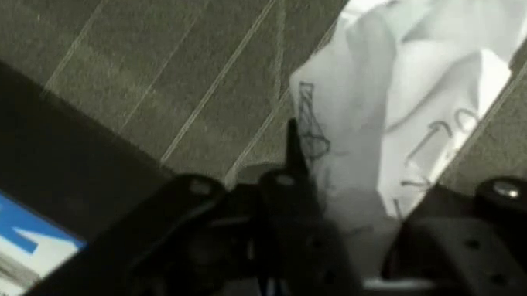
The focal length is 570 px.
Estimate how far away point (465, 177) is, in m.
0.973
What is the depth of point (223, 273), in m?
0.120
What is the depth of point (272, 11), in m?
0.934
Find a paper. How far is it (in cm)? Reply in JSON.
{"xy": [396, 87], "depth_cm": 12.8}
